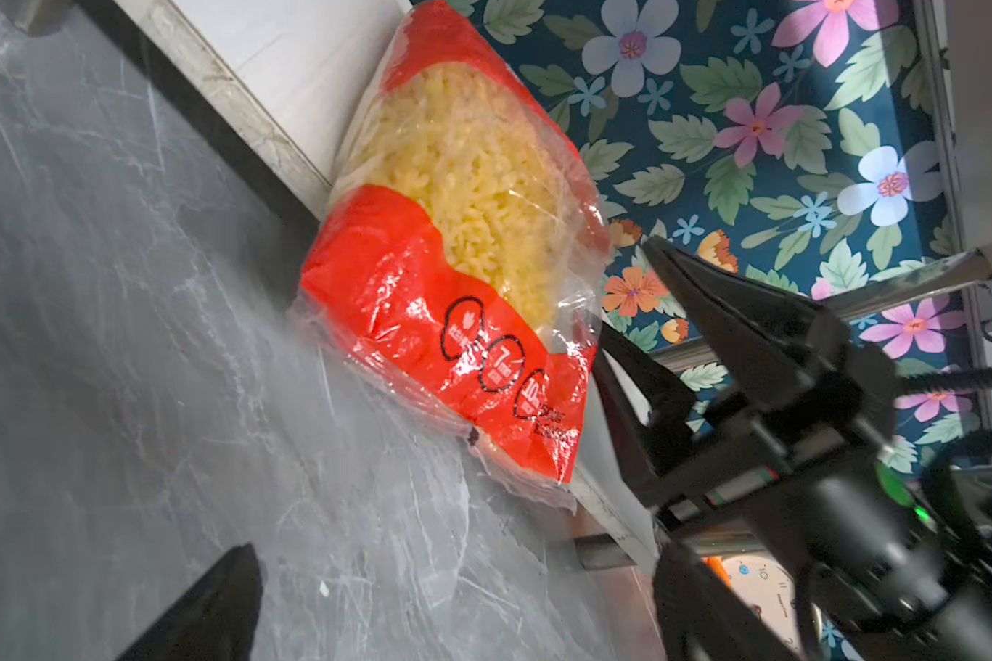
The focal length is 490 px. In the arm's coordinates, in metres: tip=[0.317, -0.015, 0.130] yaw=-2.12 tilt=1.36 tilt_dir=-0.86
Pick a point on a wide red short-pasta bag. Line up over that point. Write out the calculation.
Wide red short-pasta bag: at (455, 263)
Where the gripper would land: (138, 645)
Gap right in the picture ~ 0.014 m
Gap up in the picture ~ 0.098 m
Picture right, in the arm's axes = (cos(yaw), sin(yaw)) = (cos(-2.12), sin(-2.12)) = (-0.522, -0.853)
Picture up, in the arm's axes = (-sin(yaw), cos(yaw)) = (0.853, -0.522)
Move = gap right * picture right + gap up * picture up = 0.014 * (-0.522, -0.853) + 0.098 * (0.853, -0.522) = (0.076, -0.063) m
Goal = tip + move = (0.317, -0.015) + (0.076, -0.063) = (0.393, -0.078) m
Distance to move = sqrt(0.076**2 + (-0.063)**2) = 0.099 m
Lined up before moving (within 0.02 m)? 0.099 >= 0.02, so no
